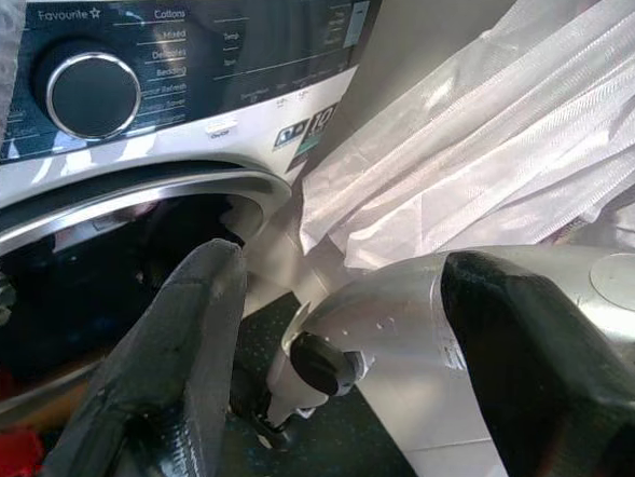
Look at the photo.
Input: Camera-to-control dial at (91, 95) range?
Output: 23.6cm
Input: Determine whether the point at (391, 338) is positioned farther from the camera than the point at (155, 176). Reply YES or NO.
Output: YES
Input: What distance is the point at (620, 37) from the camera at?
Output: 34.7cm
